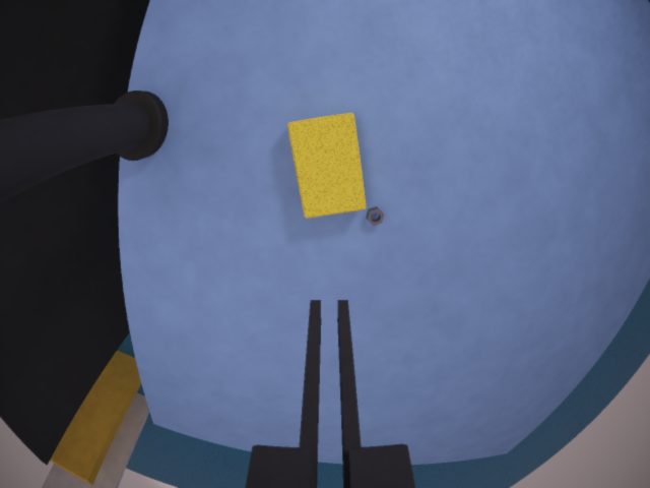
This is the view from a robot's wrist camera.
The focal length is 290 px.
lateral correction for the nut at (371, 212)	2 inches right
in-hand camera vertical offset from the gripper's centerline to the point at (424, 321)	9 inches down
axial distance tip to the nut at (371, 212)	9 inches
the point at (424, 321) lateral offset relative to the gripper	6 inches right
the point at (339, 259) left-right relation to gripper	right
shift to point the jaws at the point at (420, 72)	4 inches right, then 5 inches up
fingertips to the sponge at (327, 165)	9 inches
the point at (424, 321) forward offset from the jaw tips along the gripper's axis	9 inches
